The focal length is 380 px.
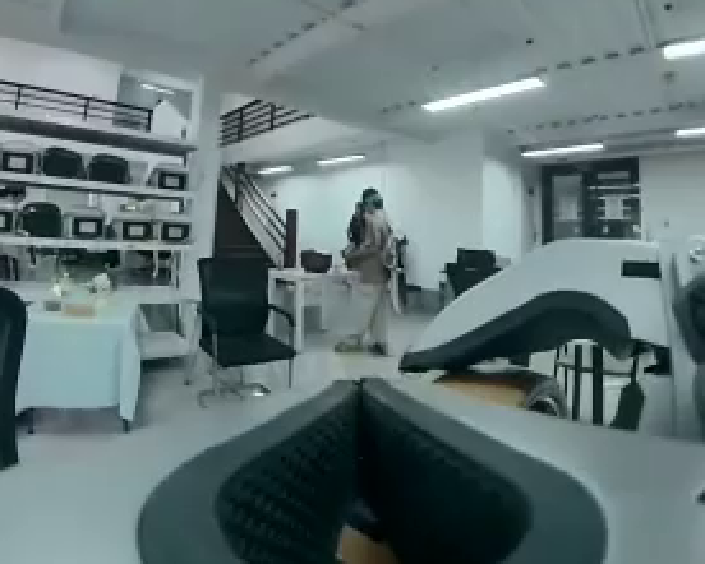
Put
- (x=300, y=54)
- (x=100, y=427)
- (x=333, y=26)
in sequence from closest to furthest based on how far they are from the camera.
(x=100, y=427)
(x=333, y=26)
(x=300, y=54)

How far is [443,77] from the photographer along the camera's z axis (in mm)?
3511

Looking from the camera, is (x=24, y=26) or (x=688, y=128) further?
(x=688, y=128)

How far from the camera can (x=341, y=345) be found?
3.832m

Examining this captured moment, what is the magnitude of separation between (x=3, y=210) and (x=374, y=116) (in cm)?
393.2

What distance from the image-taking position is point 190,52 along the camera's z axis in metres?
3.011

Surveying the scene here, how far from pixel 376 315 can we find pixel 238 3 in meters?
2.965

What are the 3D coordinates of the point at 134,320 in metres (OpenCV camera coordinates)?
(-1.247, 0.259, 2.090)

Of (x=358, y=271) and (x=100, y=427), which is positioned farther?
(x=358, y=271)

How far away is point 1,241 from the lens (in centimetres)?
201.8

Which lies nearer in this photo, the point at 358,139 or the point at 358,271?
the point at 358,271

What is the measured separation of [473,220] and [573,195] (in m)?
1.638

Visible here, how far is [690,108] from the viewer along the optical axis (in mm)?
3523

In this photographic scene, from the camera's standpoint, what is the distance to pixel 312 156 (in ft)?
18.079

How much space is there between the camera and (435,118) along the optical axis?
4686mm

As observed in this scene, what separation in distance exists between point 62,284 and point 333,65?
2.949 meters

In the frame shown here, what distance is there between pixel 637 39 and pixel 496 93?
4.393 ft

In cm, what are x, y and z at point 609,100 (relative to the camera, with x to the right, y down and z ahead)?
(306.9, -201.3, 368.1)

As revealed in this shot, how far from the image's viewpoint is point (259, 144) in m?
5.388

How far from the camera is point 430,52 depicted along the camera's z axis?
2980 millimetres

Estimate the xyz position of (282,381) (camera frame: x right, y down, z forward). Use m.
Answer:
(-0.522, 0.757, 2.916)

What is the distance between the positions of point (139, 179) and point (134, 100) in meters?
5.972

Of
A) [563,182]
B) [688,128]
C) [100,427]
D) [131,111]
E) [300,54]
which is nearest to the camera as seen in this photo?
[100,427]
